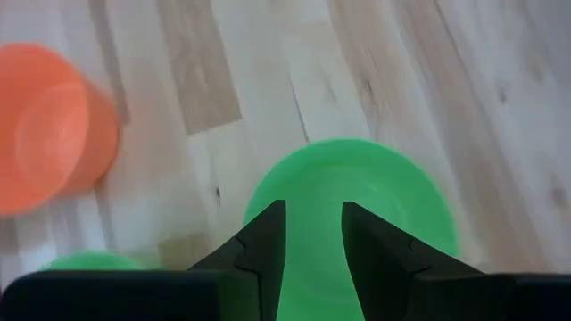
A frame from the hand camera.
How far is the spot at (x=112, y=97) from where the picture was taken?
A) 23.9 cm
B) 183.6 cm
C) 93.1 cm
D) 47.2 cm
A

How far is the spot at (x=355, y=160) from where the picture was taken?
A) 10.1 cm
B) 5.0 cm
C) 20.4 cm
C

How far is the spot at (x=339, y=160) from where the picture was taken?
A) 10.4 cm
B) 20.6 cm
B

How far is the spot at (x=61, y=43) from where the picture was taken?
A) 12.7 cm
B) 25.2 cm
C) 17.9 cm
B

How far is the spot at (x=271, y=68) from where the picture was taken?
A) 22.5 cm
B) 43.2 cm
A

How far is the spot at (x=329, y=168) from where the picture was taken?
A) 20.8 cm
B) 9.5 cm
A

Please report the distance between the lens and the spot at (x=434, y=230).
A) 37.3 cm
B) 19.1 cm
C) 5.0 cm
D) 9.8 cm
B

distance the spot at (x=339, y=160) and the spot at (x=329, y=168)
0.9 cm

